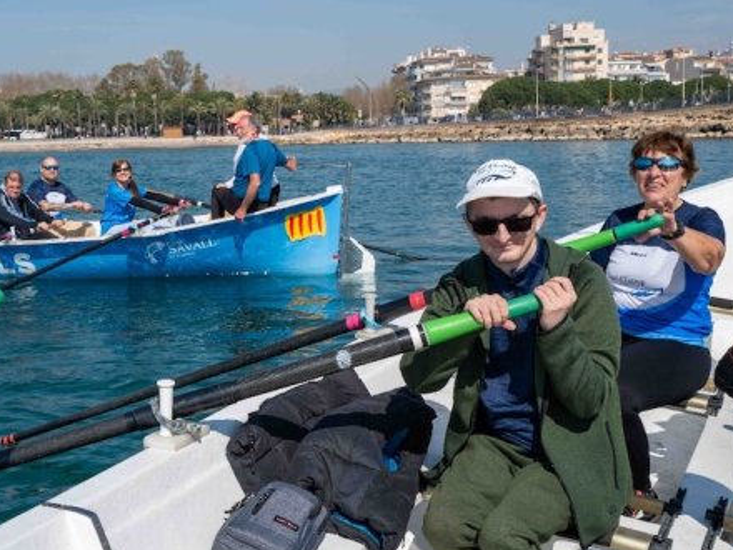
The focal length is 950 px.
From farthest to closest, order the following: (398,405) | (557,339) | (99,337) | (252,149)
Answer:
(252,149) → (99,337) → (398,405) → (557,339)

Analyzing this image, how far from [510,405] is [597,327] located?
391mm

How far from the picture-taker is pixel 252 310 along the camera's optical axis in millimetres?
13713

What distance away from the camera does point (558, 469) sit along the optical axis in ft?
9.93

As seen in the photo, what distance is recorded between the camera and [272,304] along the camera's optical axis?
14.1m

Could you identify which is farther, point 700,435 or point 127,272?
point 127,272

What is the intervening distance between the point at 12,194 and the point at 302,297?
5.25 meters

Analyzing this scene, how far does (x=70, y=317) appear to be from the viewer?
13127 mm

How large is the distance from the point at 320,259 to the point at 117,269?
3.37 m

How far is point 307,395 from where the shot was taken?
4.31 meters

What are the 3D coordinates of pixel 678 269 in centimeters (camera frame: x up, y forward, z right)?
(2, 450, 139)

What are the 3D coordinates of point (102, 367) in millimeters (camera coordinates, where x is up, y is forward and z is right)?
(-1043, 10469, -2977)

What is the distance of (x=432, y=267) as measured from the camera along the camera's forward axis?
59.7 ft

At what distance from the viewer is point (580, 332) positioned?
3.06 meters

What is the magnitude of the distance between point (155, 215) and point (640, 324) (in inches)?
489

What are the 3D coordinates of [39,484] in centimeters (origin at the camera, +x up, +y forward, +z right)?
(-157, 686, -244)

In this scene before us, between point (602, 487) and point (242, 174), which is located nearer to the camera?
point (602, 487)

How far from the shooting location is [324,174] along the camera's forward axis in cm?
4977

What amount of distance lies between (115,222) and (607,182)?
29776mm

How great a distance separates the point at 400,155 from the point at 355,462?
2991 inches

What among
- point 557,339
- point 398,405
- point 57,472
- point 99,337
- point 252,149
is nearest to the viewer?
point 557,339

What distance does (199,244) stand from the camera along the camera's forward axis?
15.2 m

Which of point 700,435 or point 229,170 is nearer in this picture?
point 700,435
